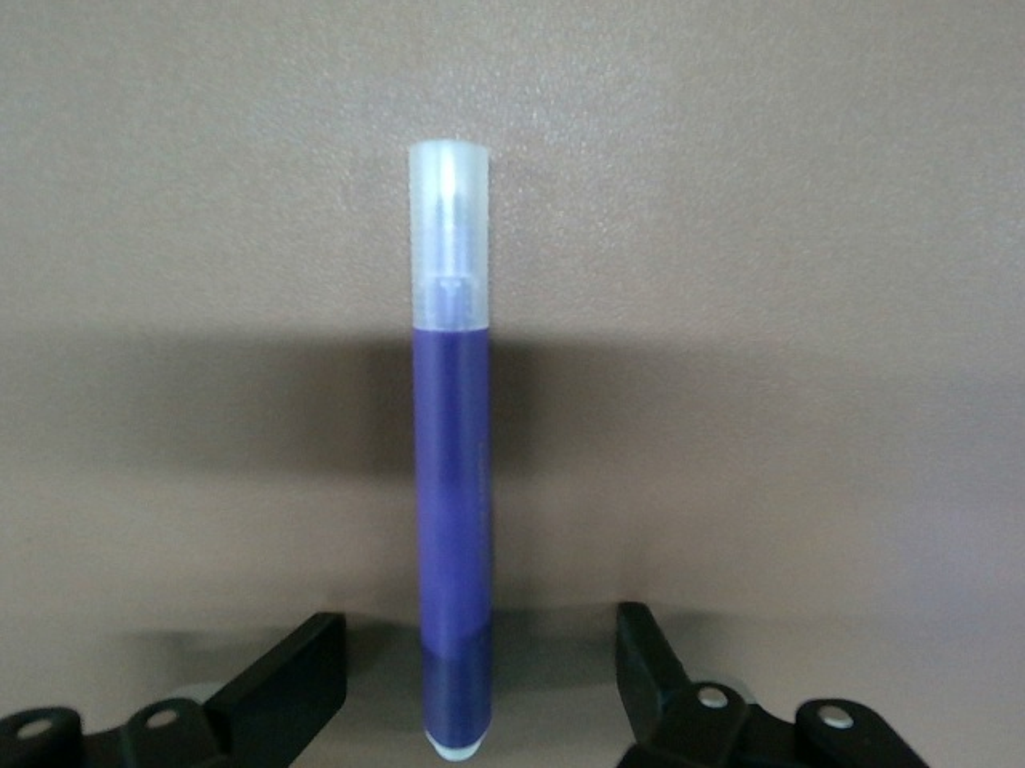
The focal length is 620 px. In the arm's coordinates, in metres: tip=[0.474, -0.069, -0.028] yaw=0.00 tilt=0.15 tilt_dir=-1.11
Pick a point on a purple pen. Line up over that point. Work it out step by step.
Purple pen: pixel (446, 168)
Spot straight below the gripper: (478, 625)
Error right in the picture ≈ -0.002 m
Error up in the picture ≈ 0.112 m
Picture right, in the arm's axes = (cos(yaw), sin(yaw)) = (cos(0.00), sin(0.00)) = (1.000, 0.000)
Picture up, in the arm's axes = (-sin(yaw), cos(yaw)) = (0.000, 1.000)
Move = error right · picture right + error up · picture up = -0.002 · (1.000, 0.000) + 0.112 · (0.000, 1.000) = (-0.002, 0.112) m
Goal = tip + move = (0.474, -0.069) + (-0.002, 0.112) = (0.472, 0.043) m
Length of the move = √((-0.002)² + 0.112²) = 0.112 m
Lined up to begin with (within 0.02 m)? 0.112 ≥ 0.02, so no
